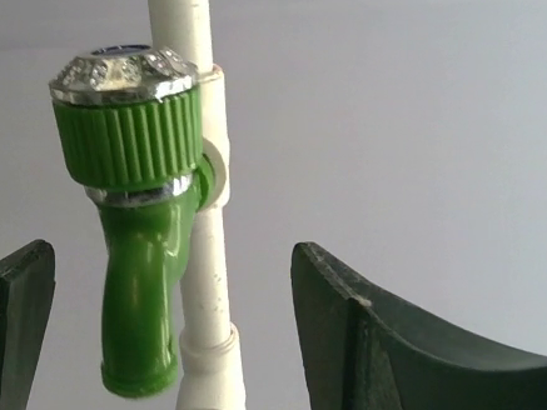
the point at [374, 161] range from camera ... 0.69 m
the point at [513, 273] range from camera ... 0.71 m
Distance (the point at [543, 239], the point at [286, 396]) ... 0.37 m
